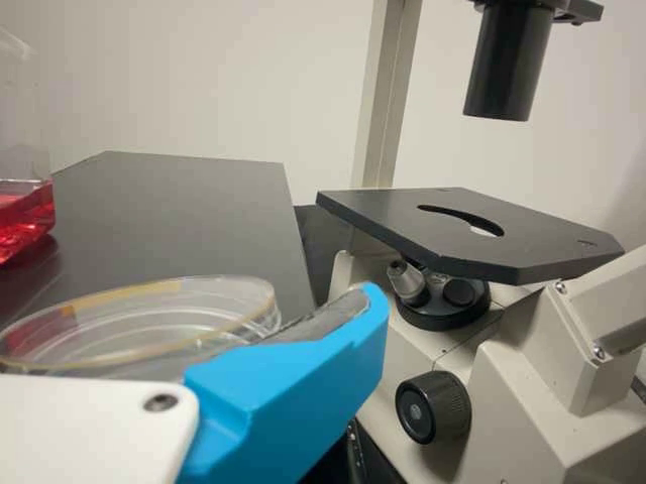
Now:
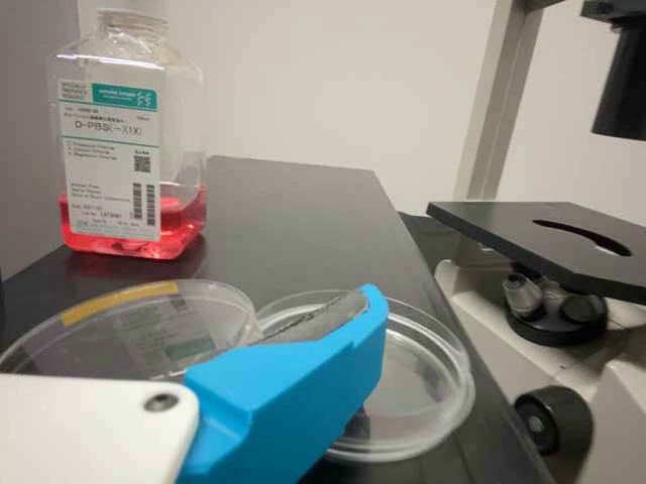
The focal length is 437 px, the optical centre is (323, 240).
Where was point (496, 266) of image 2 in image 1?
[389, 254]
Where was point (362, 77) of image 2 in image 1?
[278, 67]
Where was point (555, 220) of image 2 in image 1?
[435, 204]
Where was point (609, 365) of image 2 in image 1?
[481, 346]
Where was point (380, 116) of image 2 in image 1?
[298, 107]
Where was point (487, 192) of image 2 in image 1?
[382, 179]
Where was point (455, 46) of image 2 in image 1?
[369, 37]
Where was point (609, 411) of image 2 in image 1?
[482, 393]
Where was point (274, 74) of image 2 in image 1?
[183, 63]
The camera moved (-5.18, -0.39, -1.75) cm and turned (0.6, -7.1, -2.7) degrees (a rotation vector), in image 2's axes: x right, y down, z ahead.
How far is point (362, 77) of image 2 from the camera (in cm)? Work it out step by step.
In image 1: (278, 67)
Lens distortion: small
With the camera's turn undone = (278, 67) rotated by (-0.6, 7.1, 2.7) degrees = (340, 72)
Shift in x = 340 - 362 = -22 px
Pixels from centre = 340 - 323 = 17 px
Depth = (focal length * move right - pixels from centre * move ahead) / shift = (437 * (-5.18) - 17 * (-1.75)) / (-22) = (-2263.66 - (-29.75)) / (-22) = -2233.91 / (-22) = 101.5 cm
